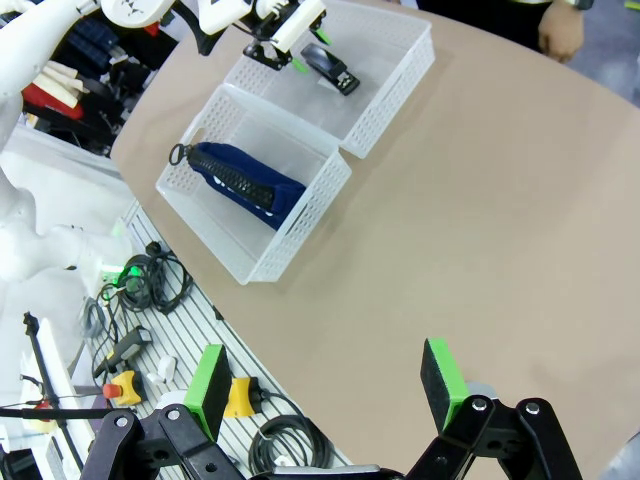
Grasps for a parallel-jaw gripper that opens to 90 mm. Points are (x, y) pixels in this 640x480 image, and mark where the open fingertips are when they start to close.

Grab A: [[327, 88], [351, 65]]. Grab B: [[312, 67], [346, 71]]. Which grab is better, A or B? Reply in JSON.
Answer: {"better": "A", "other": "too_narrow"}

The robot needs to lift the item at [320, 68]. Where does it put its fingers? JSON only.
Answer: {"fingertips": [[312, 83], [344, 55]]}

